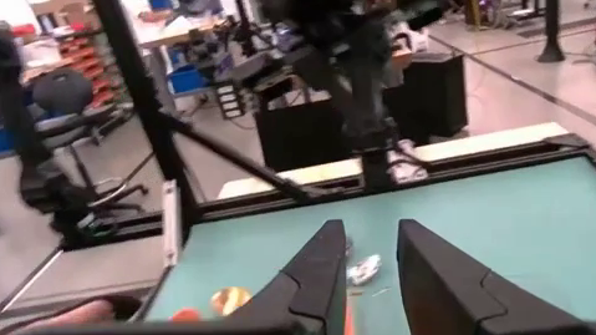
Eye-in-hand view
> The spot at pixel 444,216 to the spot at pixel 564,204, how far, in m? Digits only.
0.176
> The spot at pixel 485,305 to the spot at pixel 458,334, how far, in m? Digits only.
0.008
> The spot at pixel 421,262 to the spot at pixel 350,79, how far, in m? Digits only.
0.279
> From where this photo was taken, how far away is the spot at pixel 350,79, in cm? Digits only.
34.4
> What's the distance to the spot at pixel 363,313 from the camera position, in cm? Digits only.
48.6
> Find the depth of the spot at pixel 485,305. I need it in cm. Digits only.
6.0
